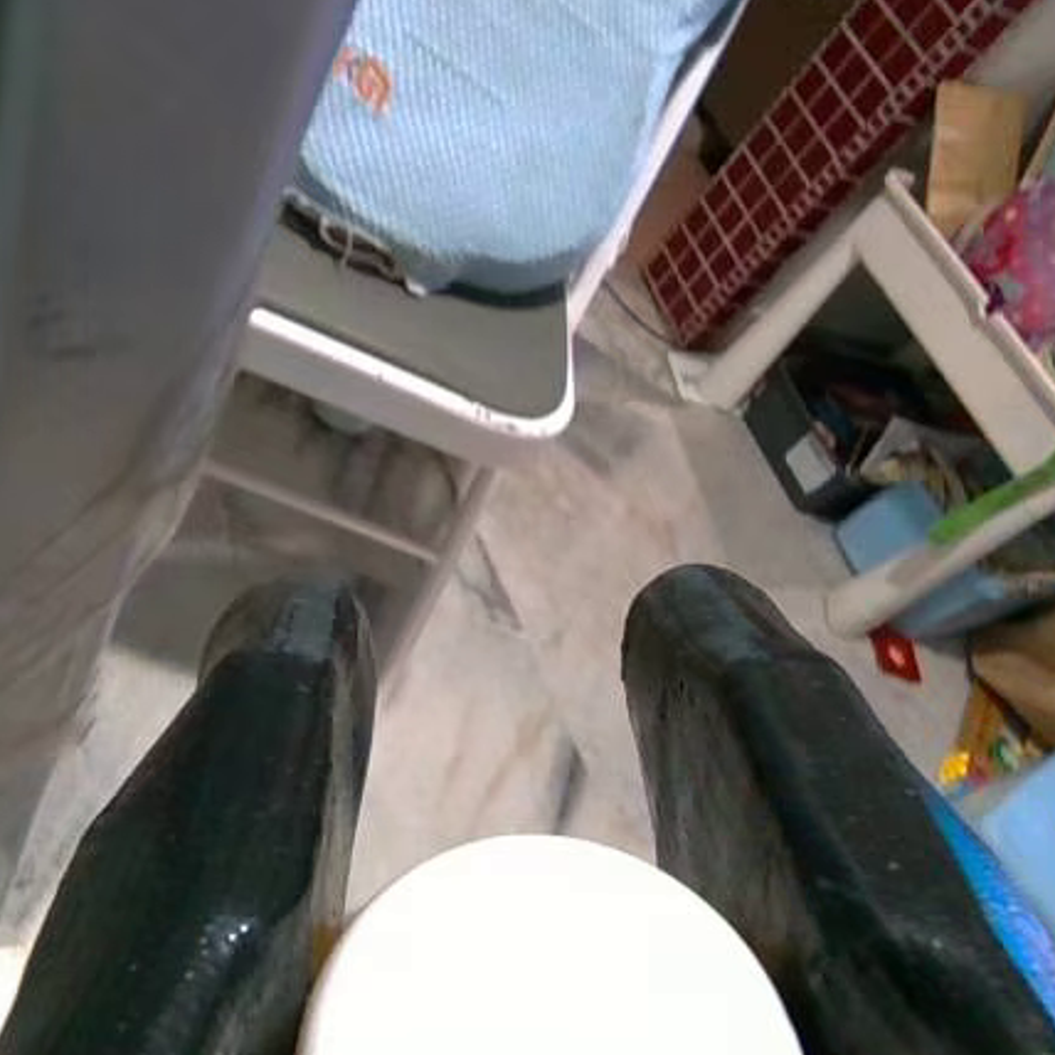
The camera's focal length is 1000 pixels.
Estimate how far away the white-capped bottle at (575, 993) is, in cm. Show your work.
True size ~ 2.7 cm
Opposite edges: (314, 993), (775, 993)
Size in the image = 775 - 314 = 461 px
Depth = focal length * true size / size in the image = 1000 * 2.7 / 461 = 5.9 cm
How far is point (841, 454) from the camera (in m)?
1.440
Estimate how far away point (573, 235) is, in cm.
69.9
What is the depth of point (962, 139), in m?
1.252
